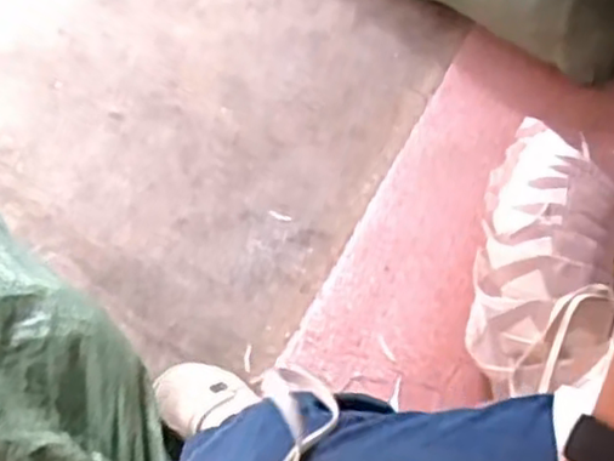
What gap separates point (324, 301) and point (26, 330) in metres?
0.350

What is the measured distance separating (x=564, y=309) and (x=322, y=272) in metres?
0.368

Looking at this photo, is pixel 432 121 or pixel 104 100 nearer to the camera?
pixel 432 121

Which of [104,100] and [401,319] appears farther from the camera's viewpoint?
[104,100]

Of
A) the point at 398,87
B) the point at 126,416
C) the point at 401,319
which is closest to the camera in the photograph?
the point at 126,416

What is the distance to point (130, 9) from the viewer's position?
1.526 metres

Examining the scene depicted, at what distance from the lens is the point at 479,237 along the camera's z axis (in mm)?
1045

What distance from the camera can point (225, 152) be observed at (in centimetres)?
126.3

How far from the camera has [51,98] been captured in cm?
141.4

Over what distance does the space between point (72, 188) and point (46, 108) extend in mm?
203

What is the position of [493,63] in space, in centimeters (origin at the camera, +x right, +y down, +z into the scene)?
(30.2, -27.0, 123.1)

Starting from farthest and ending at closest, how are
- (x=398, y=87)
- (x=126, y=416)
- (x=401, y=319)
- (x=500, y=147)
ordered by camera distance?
(x=398, y=87)
(x=500, y=147)
(x=401, y=319)
(x=126, y=416)

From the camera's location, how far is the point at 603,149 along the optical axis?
1127 millimetres

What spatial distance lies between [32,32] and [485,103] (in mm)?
868

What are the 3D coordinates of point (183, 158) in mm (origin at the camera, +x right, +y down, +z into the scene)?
(-186, -117, 1273)

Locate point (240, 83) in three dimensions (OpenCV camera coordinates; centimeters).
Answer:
(-11.0, -25.2, 135.4)

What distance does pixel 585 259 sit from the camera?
0.865 metres

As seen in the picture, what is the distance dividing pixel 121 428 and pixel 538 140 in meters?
0.590

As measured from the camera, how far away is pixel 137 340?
3.607ft

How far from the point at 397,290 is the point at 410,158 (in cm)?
21.9

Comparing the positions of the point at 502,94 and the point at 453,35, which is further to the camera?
the point at 453,35

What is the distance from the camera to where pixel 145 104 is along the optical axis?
135.2 cm

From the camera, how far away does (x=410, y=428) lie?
50.4 cm
